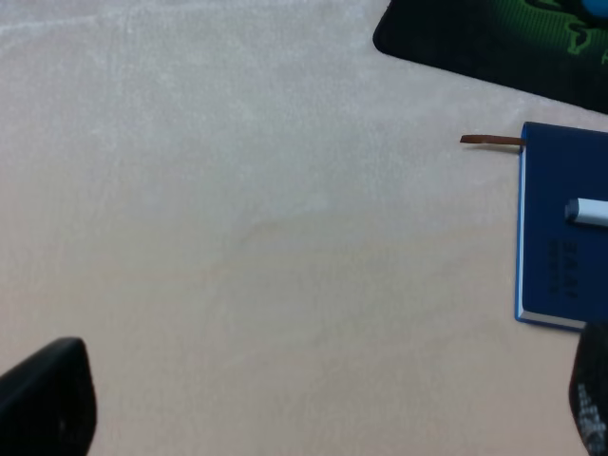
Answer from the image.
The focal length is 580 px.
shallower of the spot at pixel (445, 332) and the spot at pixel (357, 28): The spot at pixel (445, 332).
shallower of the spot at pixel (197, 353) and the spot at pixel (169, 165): The spot at pixel (197, 353).
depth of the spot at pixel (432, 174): 16.4 in.
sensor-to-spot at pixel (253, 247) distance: 15.4 in.
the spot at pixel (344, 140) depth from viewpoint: 17.1 in.
